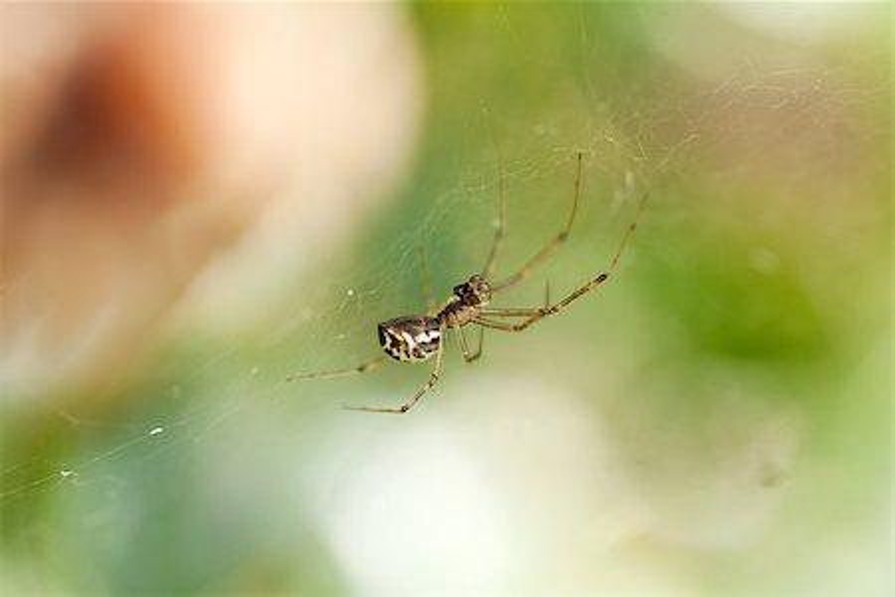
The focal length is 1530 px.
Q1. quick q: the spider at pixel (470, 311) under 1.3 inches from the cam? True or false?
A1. false

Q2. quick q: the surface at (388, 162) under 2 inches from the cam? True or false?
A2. false

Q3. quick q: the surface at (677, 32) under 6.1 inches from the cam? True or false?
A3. true

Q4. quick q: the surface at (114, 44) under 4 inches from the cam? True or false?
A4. true

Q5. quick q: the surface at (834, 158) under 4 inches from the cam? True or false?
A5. true

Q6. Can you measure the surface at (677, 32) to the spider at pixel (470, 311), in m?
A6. ~0.016 meters

